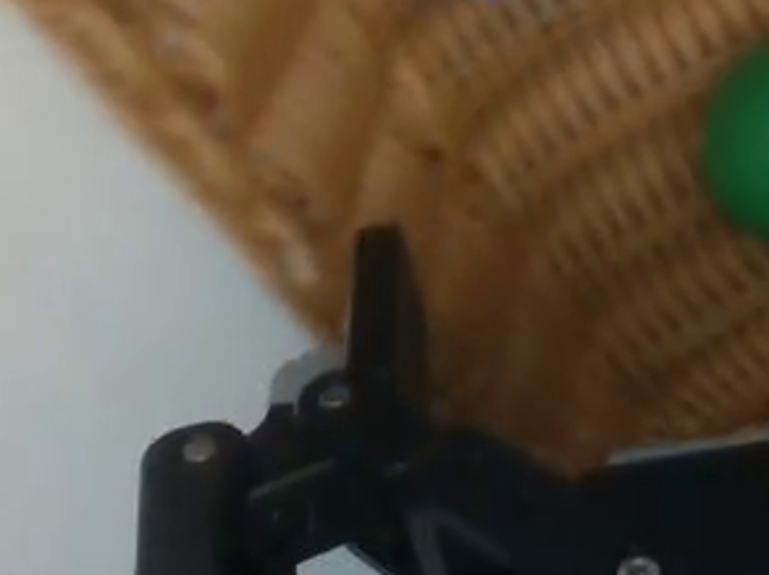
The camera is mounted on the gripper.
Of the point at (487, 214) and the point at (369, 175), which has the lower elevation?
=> It's the point at (487, 214).
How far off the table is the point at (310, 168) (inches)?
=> Its height is 1.9 inches.
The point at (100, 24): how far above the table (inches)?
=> It's 2.4 inches up.
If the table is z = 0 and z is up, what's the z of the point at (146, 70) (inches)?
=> It's 2.4 inches up.
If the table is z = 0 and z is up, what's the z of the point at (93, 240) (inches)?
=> Its height is 0.0 inches.
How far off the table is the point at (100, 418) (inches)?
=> It's 0.0 inches up.
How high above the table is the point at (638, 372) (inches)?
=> It's 0.6 inches up.
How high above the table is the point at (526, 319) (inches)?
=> It's 1.0 inches up.
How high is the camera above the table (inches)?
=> It's 12.4 inches up.
